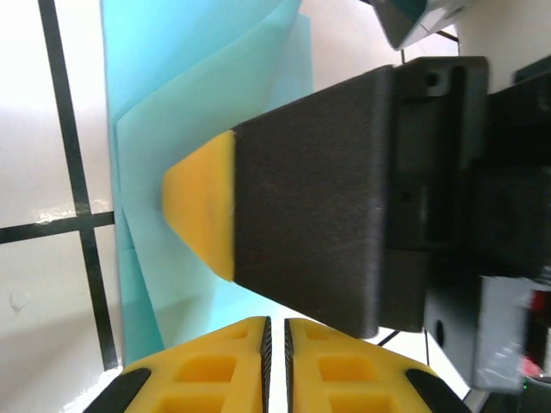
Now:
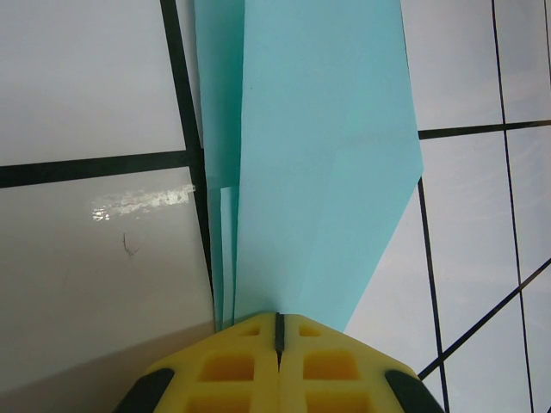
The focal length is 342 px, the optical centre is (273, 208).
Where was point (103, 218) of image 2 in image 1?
out of view
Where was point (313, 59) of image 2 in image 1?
[209, 128]
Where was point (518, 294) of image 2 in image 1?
hidden
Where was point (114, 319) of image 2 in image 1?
out of view
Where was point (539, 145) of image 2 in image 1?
hidden
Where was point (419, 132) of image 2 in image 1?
hidden
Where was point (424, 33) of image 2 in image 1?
hidden
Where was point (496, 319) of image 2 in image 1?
[398, 342]
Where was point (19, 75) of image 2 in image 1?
out of view
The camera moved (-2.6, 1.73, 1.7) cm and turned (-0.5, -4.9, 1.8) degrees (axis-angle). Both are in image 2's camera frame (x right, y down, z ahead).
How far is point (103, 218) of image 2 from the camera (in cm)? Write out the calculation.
Same point in image 1: out of view, so can't triangulate
Estimated depth ~ 7.2 cm
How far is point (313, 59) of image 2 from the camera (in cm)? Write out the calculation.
Same point in image 1: (209, 128)
Lens distortion: small
With the camera's turn undone = (209, 128) rotated by (0.5, 4.9, -1.8) degrees = (236, 127)
Disparity in x = 236 - 313 = -77 px
Pixels from centre = 236 - 273 = -37 px
Depth = (focal length * move right - pixels from centre * move ahead) / disparity = (342 * (-2.6) - (-37) * 1.7) / (-77) = (-889.2 - (-62.9)) / (-77) = -826.3 / (-77) = 10.7 cm
